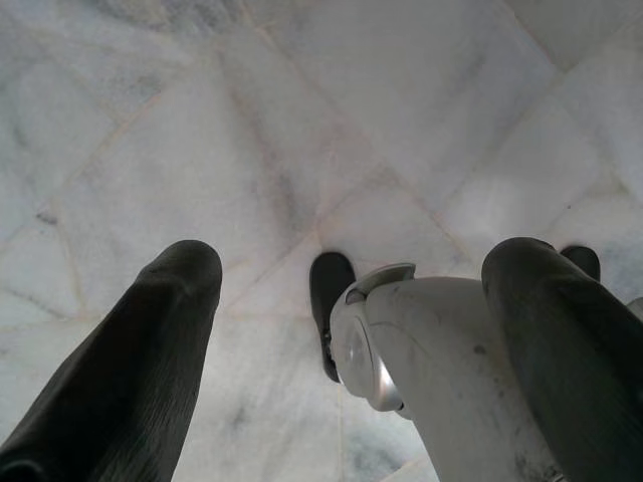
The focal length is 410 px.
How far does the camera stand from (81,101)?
0.580 m

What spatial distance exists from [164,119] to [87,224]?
188mm

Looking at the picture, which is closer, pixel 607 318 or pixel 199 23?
pixel 607 318

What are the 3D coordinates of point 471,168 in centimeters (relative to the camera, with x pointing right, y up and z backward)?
(21.5, 10.7, -60.1)

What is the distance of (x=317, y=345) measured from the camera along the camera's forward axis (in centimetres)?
60.5

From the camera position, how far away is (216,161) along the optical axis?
0.589m

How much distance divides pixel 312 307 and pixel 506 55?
464 millimetres

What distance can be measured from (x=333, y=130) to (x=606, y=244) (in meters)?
0.445

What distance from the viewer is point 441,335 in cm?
16.7

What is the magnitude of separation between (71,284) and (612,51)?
86.2cm

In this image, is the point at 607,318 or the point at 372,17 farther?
the point at 372,17

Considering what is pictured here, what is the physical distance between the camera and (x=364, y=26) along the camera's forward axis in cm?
58.3

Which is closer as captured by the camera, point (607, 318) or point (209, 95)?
point (607, 318)

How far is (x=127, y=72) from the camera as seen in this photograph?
578mm

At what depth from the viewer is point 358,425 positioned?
24.06 inches

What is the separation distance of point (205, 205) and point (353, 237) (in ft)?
0.719

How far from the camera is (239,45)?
1.898 ft

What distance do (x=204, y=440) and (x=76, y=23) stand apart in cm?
63.0

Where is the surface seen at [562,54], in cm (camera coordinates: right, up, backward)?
(34.7, 27.3, -59.5)

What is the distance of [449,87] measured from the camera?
593 millimetres

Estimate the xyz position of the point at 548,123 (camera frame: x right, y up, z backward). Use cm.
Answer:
(32.9, 17.4, -60.1)
